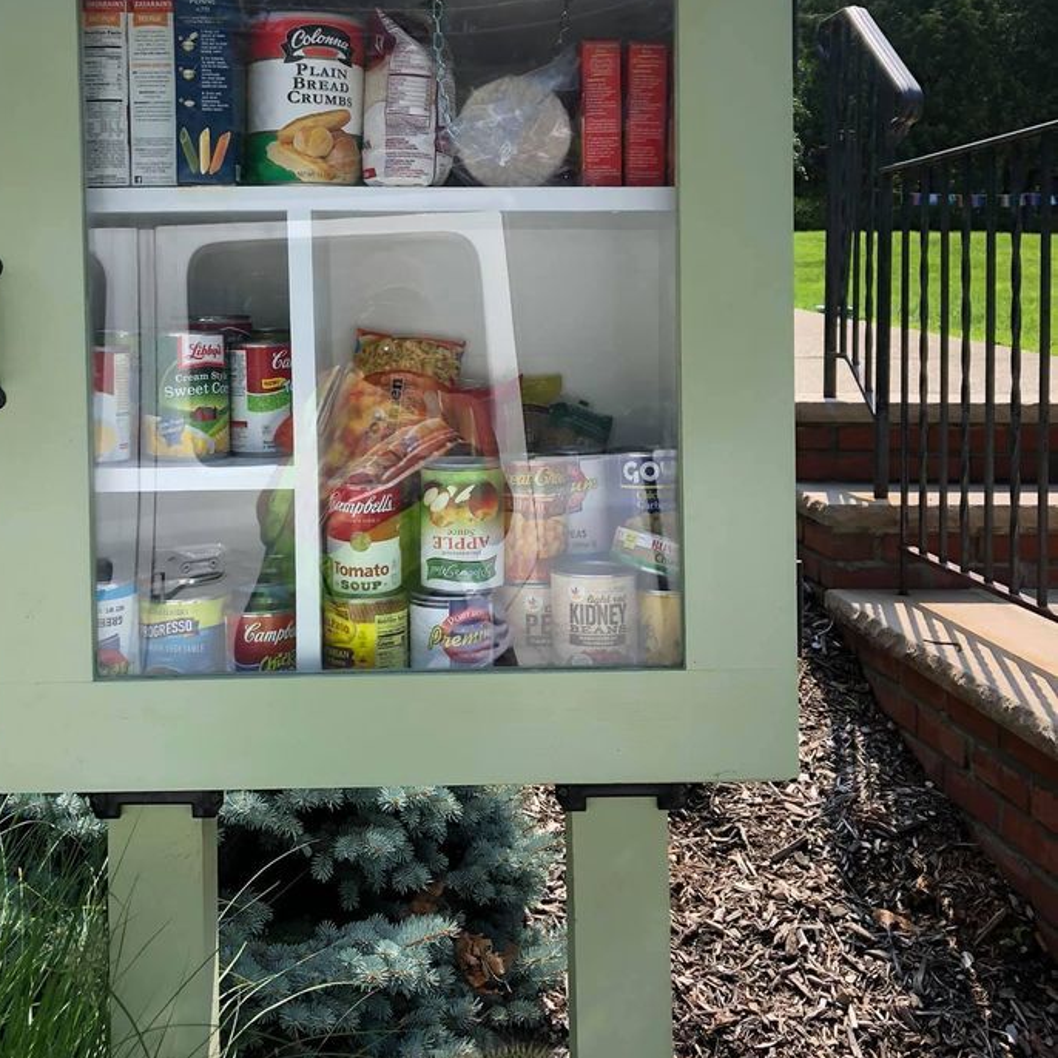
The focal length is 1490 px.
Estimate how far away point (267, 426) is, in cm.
122.9
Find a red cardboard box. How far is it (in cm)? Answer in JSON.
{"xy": [600, 116], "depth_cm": 120.8}
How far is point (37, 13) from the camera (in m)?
1.10
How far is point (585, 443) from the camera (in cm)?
126.4
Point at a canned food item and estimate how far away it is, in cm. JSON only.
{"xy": [304, 99], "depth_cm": 121.1}
